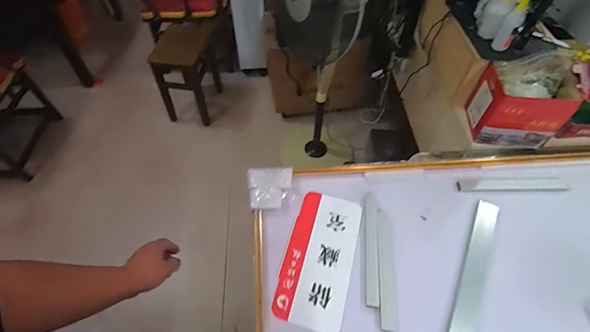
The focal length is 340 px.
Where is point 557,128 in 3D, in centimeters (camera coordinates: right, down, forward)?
(65.7, -9.7, 90.1)

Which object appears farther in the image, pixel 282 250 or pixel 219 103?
pixel 219 103

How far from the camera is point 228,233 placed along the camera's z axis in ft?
5.652

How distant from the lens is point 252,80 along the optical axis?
7.336 ft

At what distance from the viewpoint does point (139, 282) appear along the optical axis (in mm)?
570

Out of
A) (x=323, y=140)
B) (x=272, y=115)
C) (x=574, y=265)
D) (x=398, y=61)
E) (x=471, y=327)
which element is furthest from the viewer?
(x=272, y=115)

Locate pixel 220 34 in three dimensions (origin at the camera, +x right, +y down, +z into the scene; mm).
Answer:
(-478, -844, 2115)

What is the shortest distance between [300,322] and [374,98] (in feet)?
4.987

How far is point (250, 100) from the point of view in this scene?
2184 mm

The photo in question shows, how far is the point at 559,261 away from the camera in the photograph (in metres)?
0.781

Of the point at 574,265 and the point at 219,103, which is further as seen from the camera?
the point at 219,103

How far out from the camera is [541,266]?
779 mm

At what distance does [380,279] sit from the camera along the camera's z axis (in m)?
0.743

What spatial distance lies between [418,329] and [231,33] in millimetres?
2001

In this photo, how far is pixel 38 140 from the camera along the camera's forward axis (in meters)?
2.025

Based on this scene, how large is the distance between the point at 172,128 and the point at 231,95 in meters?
0.442

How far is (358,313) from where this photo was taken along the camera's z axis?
0.708m

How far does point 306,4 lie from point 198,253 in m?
1.187

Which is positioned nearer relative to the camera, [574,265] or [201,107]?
[574,265]

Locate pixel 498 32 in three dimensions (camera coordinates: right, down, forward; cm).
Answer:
(51.5, -34.1, 88.8)

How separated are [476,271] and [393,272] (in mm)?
177

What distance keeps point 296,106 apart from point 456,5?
1069 mm

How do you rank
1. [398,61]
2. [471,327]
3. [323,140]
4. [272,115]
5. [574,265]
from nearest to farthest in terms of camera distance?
[471,327], [574,265], [398,61], [323,140], [272,115]
